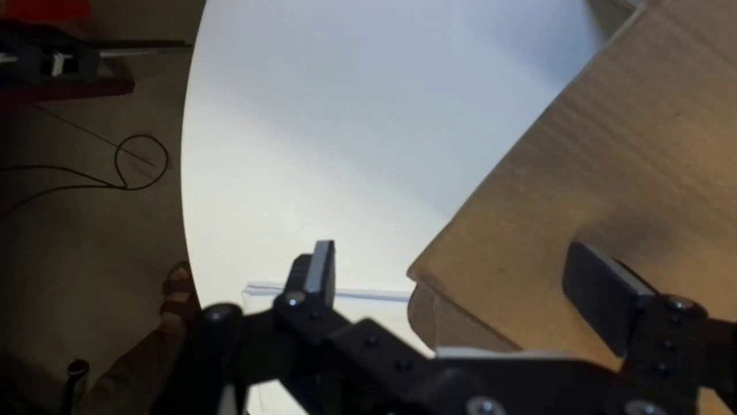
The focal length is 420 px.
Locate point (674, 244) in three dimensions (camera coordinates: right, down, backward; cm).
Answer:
(10.5, 1.2, -14.5)

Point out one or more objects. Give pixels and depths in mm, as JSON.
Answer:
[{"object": "table", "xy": [322, 144], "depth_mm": 334}]

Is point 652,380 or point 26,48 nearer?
point 652,380

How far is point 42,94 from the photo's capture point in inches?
39.37

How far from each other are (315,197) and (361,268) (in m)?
0.072

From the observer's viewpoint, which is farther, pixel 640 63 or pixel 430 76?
pixel 430 76

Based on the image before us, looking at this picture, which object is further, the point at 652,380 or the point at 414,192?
the point at 414,192

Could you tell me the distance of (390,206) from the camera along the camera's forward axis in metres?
0.340

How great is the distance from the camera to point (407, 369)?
0.084 metres

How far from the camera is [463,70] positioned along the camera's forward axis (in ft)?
0.975

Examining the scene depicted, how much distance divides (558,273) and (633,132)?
2.20 inches

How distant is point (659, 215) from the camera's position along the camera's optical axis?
143 mm

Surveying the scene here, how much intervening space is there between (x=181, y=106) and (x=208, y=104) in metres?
0.971

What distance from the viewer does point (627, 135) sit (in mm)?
136

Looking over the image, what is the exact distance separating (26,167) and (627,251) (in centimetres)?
170.5

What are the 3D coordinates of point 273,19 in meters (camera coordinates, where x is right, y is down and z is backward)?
(-0.070, -0.138, -0.310)

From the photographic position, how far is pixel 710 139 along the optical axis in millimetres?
132

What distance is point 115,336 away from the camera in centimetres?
153.5
